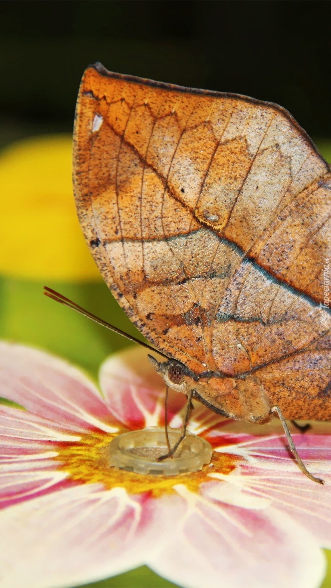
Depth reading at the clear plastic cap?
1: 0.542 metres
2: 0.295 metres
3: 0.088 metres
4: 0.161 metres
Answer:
4
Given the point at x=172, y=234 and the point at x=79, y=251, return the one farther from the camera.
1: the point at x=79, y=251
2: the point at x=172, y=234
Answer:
1
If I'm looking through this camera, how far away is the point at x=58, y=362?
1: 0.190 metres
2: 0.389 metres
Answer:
1
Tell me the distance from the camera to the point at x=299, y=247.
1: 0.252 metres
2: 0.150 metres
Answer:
2
